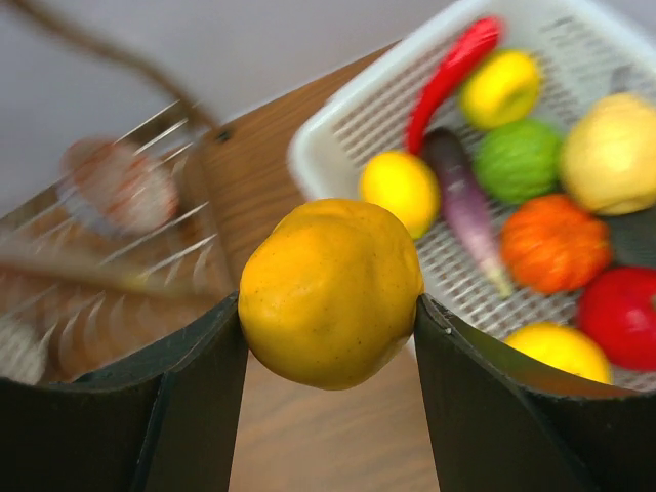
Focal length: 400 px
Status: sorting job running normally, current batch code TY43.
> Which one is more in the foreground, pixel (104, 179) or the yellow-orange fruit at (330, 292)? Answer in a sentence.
The yellow-orange fruit at (330, 292) sits closer.
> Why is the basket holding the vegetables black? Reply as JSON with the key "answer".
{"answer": "The basket isn't black; it is white."}
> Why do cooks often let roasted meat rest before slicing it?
Resting helps the meat keep more of its juices when it is cut.
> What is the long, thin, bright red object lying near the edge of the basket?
It looks like a red chili pepper.
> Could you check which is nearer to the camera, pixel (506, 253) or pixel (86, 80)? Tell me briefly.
Closer: pixel (506, 253)
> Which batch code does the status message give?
The batch code is TY43.
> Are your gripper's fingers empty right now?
No, they're holding something.
